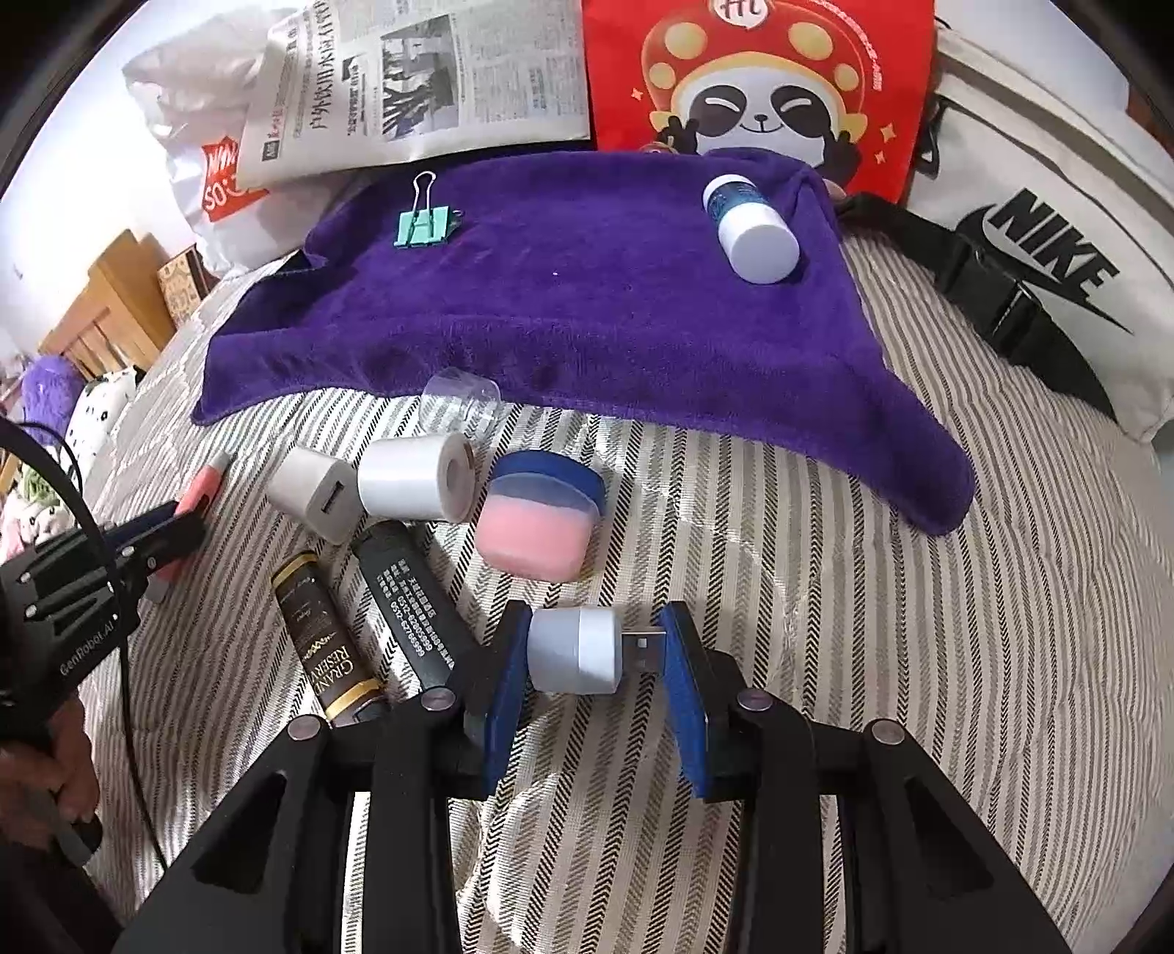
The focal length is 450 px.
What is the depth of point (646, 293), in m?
0.197
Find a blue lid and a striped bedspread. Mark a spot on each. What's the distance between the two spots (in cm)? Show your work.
Blue lid: at (523, 461), depth ≈ 13.4 cm
Striped bedspread: at (609, 849), depth ≈ 9.3 cm
Difference across the image ≈ 10.7 cm
Depth difference = 13.4 - 9.3 = 4.1 cm
Straight-line distance = sqrt(difference across the image^2 + depth difference^2) = sqrt(10.7^2 + 4.1^2) = 11.5 cm
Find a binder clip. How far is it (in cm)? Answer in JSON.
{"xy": [422, 227], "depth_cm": 24.5}
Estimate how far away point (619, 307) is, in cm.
19.3
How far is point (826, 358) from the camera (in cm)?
12.3
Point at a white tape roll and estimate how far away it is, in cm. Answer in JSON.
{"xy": [409, 478], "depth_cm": 12.9}
